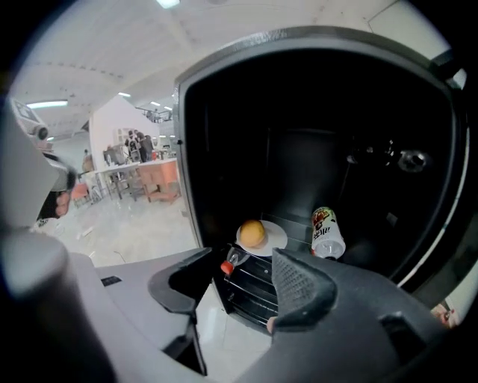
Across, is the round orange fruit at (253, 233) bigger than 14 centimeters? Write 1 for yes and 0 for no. 0
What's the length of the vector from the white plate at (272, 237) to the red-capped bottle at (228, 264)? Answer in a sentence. It's about 15.4 centimeters.
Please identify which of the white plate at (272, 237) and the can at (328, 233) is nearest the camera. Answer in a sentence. The can is nearer.
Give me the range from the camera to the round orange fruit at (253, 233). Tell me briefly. 28.8 centimeters or so.
